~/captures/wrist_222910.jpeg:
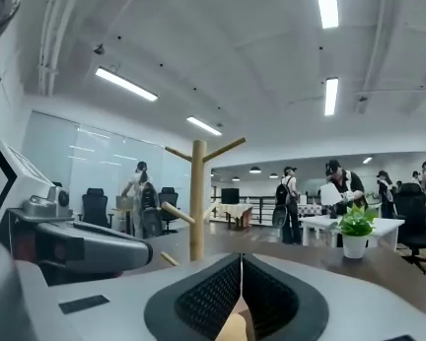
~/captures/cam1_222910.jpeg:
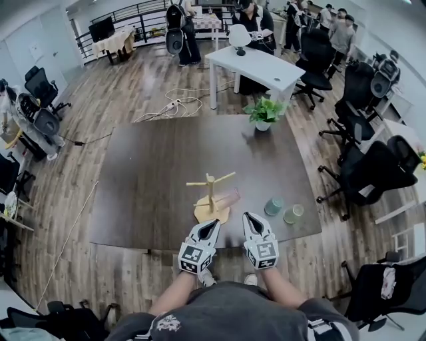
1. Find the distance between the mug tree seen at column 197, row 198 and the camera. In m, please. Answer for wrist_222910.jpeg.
0.22 m
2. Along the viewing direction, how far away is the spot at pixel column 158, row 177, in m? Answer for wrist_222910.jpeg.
4.07 m
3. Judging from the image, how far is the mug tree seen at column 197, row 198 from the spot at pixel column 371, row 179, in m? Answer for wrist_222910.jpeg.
6.27 m
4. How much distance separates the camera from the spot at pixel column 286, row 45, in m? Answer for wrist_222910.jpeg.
2.09 m
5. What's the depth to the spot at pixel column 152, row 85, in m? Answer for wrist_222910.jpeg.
3.50 m
